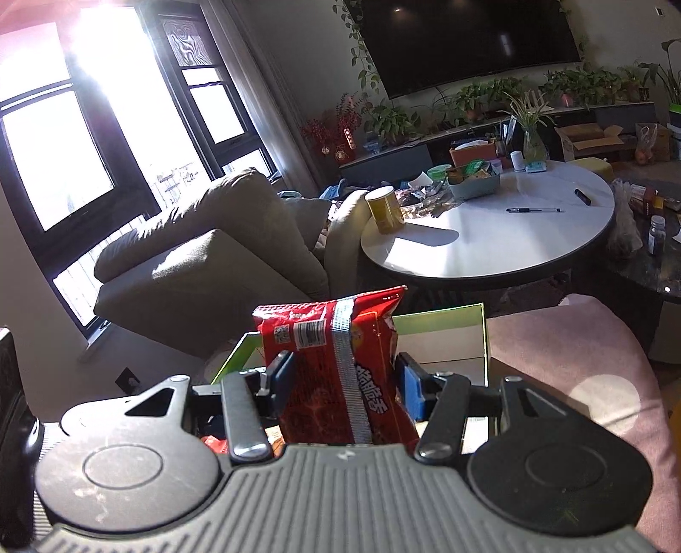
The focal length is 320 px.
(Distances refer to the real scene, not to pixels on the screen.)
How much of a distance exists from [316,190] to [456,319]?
2166 mm

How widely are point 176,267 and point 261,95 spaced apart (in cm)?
199.6

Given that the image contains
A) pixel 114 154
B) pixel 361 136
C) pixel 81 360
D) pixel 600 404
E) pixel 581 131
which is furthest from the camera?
pixel 361 136

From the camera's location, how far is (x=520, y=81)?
167.1cm

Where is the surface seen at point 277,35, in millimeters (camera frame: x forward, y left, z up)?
(1912, 526, 1967)

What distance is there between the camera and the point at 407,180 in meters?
2.122

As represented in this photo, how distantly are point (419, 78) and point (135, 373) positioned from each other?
247.4 cm

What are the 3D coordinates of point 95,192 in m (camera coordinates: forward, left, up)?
(1.054, 1.109, 0.403)

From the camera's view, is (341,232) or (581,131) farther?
(581,131)

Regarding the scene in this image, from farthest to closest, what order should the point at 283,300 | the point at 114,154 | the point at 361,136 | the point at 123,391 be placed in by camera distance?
the point at 361,136 > the point at 114,154 > the point at 123,391 > the point at 283,300

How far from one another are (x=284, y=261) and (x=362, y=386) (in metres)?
0.537

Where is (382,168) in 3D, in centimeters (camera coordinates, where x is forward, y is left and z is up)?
(218.1, -28.5, 82.8)

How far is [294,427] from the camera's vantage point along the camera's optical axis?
13.3cm

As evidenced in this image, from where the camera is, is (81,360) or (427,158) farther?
(427,158)

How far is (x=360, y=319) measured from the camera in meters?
0.129

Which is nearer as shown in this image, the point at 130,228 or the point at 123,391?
the point at 123,391

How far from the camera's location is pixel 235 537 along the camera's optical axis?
0.033 metres

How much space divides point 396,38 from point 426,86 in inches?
17.32

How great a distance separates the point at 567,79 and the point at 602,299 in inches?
80.34

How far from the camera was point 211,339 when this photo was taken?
2.436 feet

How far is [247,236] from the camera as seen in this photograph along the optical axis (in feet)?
1.876

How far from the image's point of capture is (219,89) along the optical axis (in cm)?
188.3

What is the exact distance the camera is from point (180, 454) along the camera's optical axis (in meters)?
0.050
